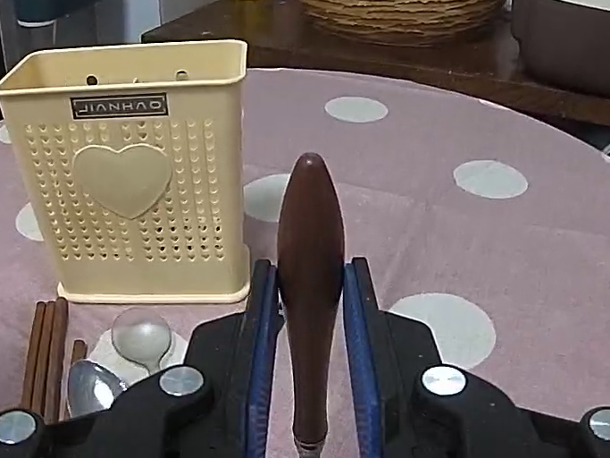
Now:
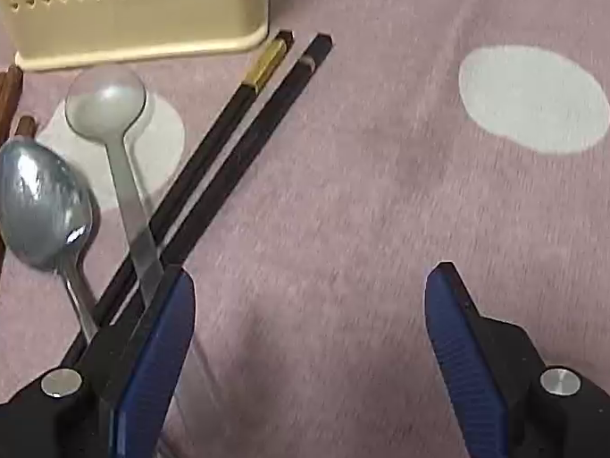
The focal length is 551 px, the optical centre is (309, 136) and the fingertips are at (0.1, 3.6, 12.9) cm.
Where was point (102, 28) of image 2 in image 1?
[131, 279]
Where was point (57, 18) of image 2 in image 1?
[97, 269]
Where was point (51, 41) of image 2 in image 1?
[91, 284]
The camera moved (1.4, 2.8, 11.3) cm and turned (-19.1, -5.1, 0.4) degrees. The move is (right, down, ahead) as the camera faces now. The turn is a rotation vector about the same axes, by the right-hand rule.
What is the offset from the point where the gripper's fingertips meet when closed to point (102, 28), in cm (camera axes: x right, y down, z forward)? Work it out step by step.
Same point in image 1: (131, 279)
Lens distortion: large, but it mostly cancels out here
Without the rotation = (131, 279) rotated by (19.1, 5.1, -0.4) degrees = (189, 92)
Parallax in x = 189 - 102 = 87 px
Pixels from centre = 189 - 309 = -120 px
Depth = (focal length × move right - pixels from centre × move ahead) / parallax = (551 × 1.4 - (-120) × 11.3) / 87 = (771.4 - (-1356)) / 87 = 2127.4 / 87 = 24.5 cm
Right of the camera ≈ -9.8 cm
Down from the camera ≈ -5.1 cm
From the fingertips = (right, down, depth) - fingertips = (-9.8, -5.1, 24.5) - (0.1, 3.6, 12.9) = (-9.9, -8.7, 11.6) cm
Would the fingertips close on that exact spot? no
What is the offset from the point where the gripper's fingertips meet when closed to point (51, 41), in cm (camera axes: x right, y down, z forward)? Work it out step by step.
Same point in image 1: (91, 284)
Lens distortion: large, but it mostly cancels out here
Without the rotation = (91, 284) rotated by (19.1, 5.1, -0.4) degrees = (152, 96)
Parallax in x = 152 - 51 = 101 px
Pixels from centre = 152 - 309 = -157 px
Depth = (focal length × move right - pixels from centre × move ahead) / parallax = (551 × 1.4 - (-157) × 11.3) / 101 = (771.4 - (-1774.1)) / 101 = 2545.5 / 101 = 25.2 cm
Right of the camera ≈ -13.0 cm
Down from the camera ≈ -4.7 cm
From the fingertips = (right, down, depth) - fingertips = (-13.0, -4.7, 25.2) - (0.1, 3.6, 12.9) = (-13.1, -8.3, 12.3) cm
Would the fingertips close on that exact spot? no
